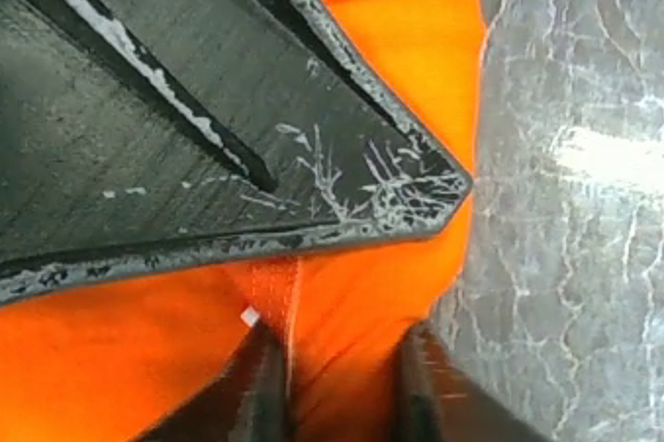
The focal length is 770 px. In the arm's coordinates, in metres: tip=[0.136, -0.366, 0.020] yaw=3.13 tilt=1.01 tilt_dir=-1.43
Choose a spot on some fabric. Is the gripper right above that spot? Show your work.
Fabric: pixel (53, 378)
Spot straight below the gripper: (349, 331)
Gap right in the image: about -0.060 m
Gap up in the image: about -0.010 m
Image right, in the arm's axes = (cos(yaw), sin(yaw)) = (cos(3.13), sin(3.13)) = (-1.000, 0.012)
Image up, in the arm's axes = (-sin(yaw), cos(yaw)) = (-0.012, -1.000)
Move = gap right * image right + gap up * image up = -0.060 * (-1.000, 0.012) + (-0.010) * (-0.012, -1.000) = (0.060, 0.009) m
Goal = tip + move = (0.136, -0.366) + (0.060, 0.009) = (0.196, -0.357) m
Distance to move = sqrt(0.060^2 + 0.009^2) = 0.061 m
Lined up (within 0.02 m)? 0.061 >= 0.02, so no
